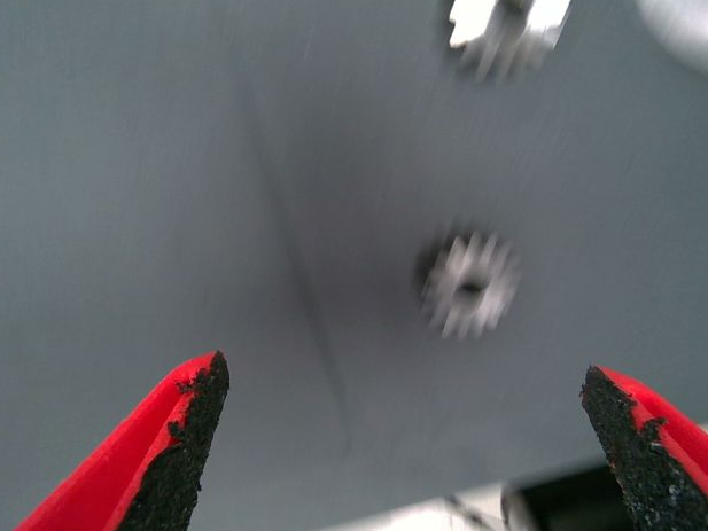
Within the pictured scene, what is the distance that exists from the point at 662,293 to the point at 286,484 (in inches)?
9.22

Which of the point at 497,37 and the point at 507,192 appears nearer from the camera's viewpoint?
the point at 497,37

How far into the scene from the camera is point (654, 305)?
0.773ft

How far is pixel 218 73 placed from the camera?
0.561ft

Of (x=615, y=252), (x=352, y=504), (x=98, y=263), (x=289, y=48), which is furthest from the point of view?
(x=352, y=504)

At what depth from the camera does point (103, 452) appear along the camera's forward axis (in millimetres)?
66

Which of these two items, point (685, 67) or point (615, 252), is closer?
point (685, 67)

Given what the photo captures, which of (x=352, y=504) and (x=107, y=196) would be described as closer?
(x=107, y=196)

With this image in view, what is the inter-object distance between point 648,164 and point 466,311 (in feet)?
0.359

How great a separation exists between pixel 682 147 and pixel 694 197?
2.9 cm

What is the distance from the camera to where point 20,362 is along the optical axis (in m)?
0.211

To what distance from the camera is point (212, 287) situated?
0.204 meters

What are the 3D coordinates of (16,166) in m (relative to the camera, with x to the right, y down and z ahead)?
(-0.133, -0.039, 0.178)

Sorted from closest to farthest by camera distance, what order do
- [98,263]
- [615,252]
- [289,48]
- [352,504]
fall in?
[289,48], [98,263], [615,252], [352,504]

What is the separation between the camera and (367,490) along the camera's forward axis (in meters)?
0.265

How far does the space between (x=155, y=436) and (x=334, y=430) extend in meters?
0.185

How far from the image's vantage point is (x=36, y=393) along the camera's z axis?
219 mm

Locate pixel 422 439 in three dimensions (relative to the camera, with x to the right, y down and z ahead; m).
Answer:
(0.040, 0.100, 0.254)

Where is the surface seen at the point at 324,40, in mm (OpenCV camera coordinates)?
(-11, -86, 170)

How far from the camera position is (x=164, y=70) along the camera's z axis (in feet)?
0.555

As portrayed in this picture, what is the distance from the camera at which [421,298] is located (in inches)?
8.71

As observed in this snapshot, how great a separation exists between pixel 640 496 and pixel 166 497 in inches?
3.18

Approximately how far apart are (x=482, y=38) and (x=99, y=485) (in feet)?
0.613
